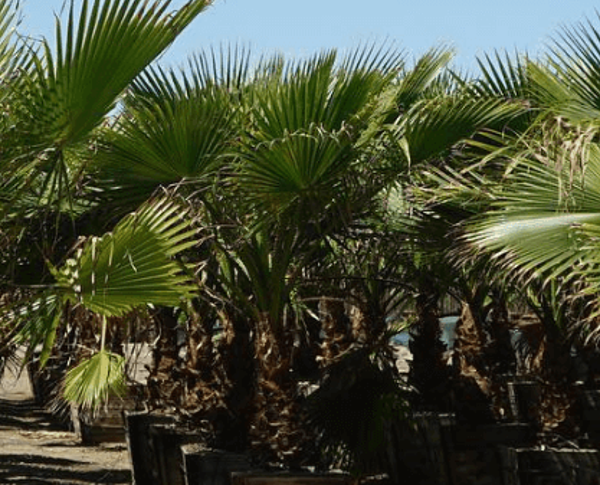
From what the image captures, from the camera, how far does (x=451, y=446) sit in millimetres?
12881

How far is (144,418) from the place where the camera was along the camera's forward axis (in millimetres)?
14128

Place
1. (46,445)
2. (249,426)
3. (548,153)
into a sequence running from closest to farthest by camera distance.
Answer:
(548,153) < (249,426) < (46,445)

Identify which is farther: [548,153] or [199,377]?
[199,377]

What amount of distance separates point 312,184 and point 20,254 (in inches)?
63.4

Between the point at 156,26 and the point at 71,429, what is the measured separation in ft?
52.8

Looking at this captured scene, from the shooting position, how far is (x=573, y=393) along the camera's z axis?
37.8ft

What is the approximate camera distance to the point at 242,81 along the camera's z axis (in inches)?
386

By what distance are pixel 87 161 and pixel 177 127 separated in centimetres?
167

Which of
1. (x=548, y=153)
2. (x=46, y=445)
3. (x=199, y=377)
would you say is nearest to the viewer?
(x=548, y=153)

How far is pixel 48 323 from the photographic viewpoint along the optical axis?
303 inches

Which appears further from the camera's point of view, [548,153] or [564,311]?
[564,311]

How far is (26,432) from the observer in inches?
825

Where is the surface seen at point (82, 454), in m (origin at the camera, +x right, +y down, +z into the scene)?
(-2.36, 2.29, 18.08)

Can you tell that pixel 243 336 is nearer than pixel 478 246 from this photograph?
No

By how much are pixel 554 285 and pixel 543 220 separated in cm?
261

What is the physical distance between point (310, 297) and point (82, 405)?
1.72m

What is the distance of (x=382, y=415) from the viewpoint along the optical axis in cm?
1071

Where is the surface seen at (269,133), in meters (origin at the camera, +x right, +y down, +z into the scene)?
(-0.16, -0.57, 8.82)

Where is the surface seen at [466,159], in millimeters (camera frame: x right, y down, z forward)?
(961, -480, 9618)

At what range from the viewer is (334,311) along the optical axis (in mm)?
15073

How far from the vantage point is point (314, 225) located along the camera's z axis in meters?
9.60

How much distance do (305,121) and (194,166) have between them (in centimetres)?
63
